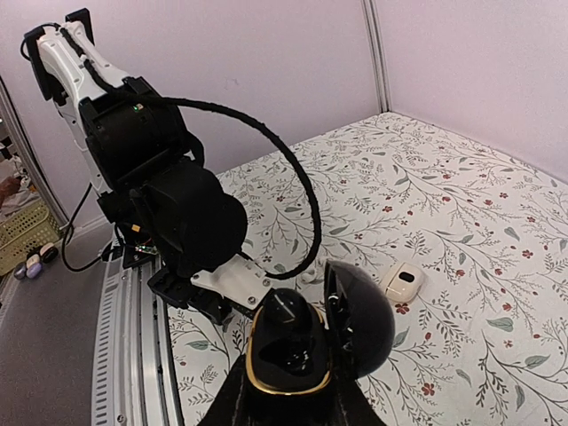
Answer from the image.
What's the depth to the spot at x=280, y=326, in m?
Roughly 0.09 m from the viewpoint.
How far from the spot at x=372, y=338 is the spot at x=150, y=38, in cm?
Around 77 cm.
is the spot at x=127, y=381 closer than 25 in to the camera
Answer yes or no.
Yes
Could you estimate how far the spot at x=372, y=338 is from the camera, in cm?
That's 8 cm.
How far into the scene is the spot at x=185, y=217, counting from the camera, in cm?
Its depth is about 20 cm.
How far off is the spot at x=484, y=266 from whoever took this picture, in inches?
That's 13 in.
